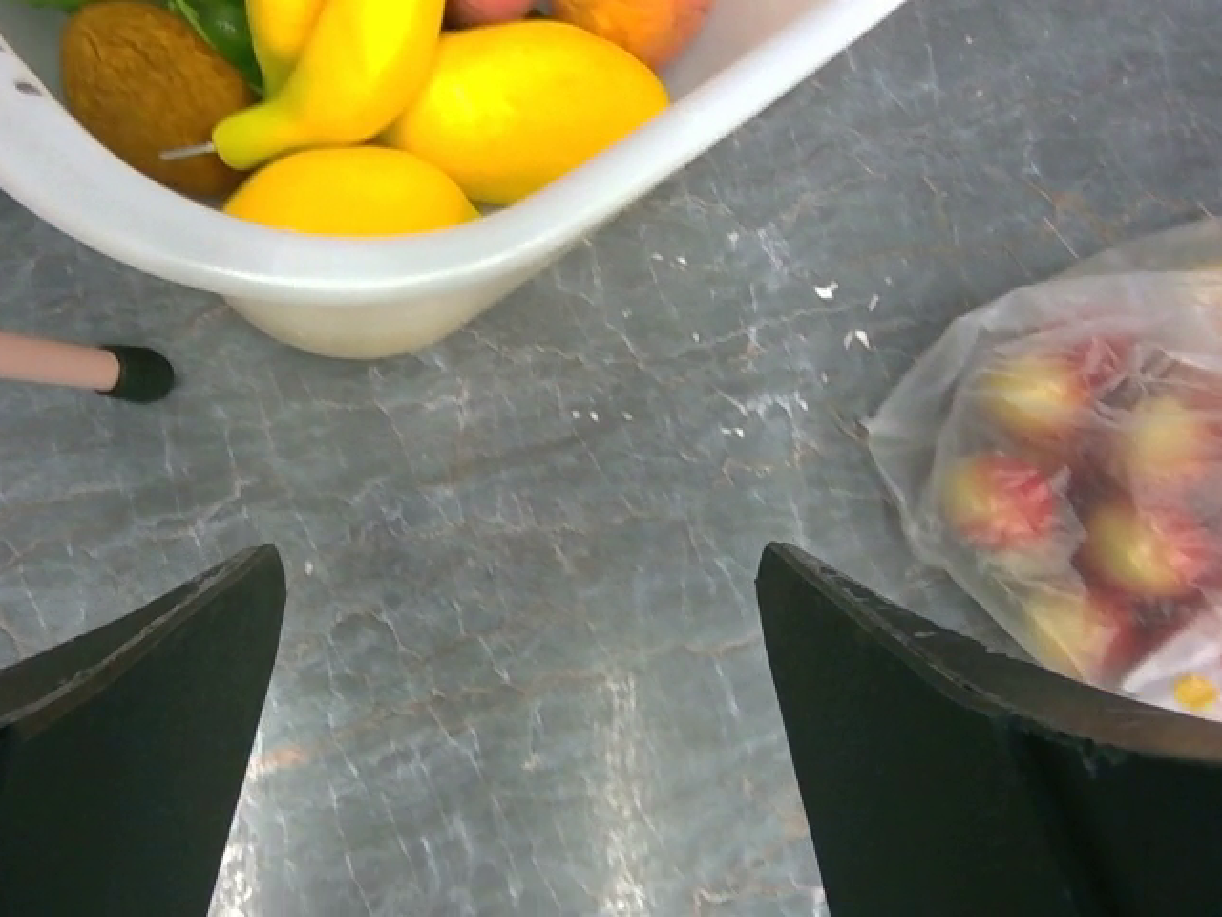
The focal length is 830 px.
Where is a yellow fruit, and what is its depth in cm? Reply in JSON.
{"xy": [346, 190], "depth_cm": 25.0}
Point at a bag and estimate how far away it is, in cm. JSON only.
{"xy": [1098, 428], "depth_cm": 29.0}
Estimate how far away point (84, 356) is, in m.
0.256
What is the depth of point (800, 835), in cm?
31.3
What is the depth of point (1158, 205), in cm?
39.3
